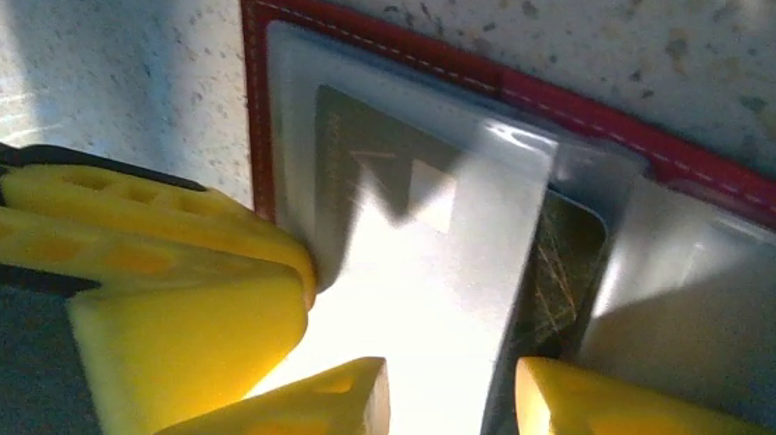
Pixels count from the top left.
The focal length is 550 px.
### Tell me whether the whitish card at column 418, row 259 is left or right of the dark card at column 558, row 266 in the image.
Left

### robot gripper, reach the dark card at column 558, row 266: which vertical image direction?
Up

